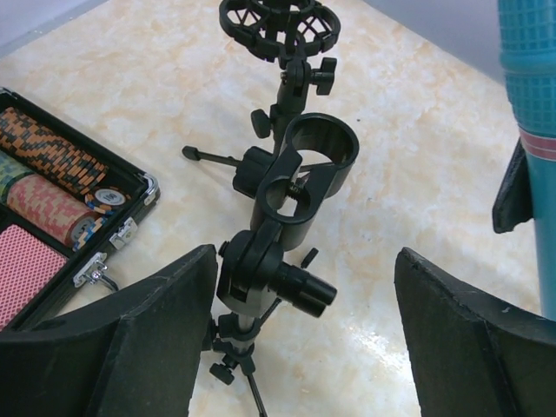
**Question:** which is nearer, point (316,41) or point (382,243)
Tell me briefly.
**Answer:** Point (316,41) is in front.

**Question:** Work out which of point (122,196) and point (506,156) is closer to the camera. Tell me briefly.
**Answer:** Point (122,196) is in front.

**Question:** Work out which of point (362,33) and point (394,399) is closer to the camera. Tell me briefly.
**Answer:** Point (394,399) is closest.

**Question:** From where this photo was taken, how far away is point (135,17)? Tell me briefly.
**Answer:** 52.8 centimeters or so.

